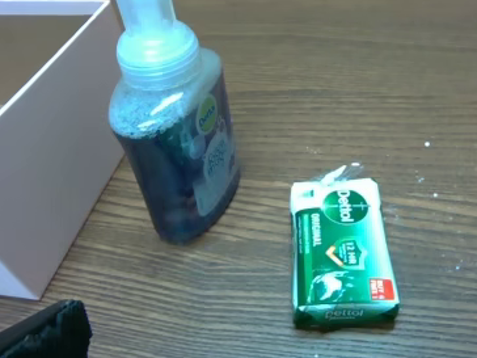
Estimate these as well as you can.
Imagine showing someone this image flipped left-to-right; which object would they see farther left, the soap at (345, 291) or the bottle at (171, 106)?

The soap

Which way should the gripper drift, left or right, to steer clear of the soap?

Left

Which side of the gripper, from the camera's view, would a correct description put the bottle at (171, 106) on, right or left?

Left

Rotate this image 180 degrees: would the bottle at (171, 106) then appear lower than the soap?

Yes

